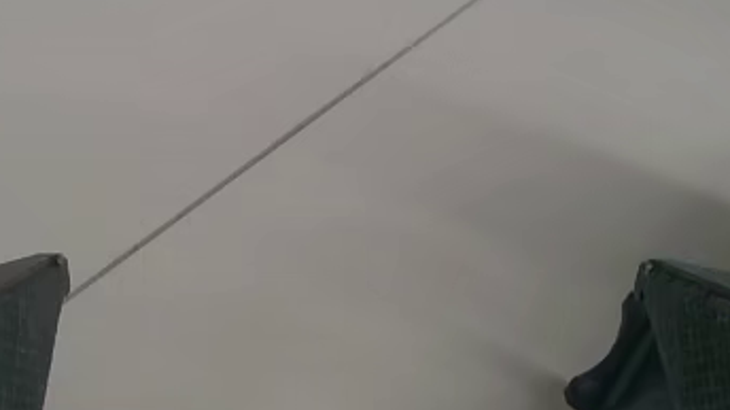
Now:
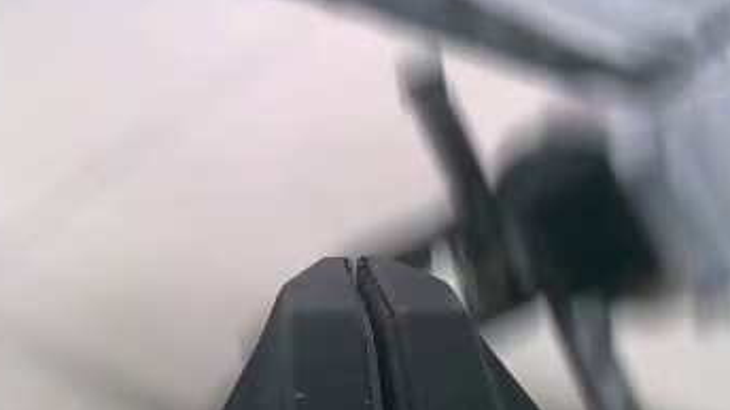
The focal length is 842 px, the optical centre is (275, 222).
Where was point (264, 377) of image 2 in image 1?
on the gripper
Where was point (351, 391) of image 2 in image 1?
on the gripper
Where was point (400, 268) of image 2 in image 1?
on the gripper
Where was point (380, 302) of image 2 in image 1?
on the gripper
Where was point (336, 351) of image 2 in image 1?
on the gripper
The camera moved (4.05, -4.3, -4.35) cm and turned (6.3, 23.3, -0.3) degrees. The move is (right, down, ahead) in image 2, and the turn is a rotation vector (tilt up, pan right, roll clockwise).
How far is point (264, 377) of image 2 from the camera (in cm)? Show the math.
Same point in image 1: it moves with the camera, so can't triangulate
Depth ≈ 7.1 cm
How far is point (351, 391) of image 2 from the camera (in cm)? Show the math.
Same point in image 1: it moves with the camera, so can't triangulate
Depth ≈ 6.7 cm
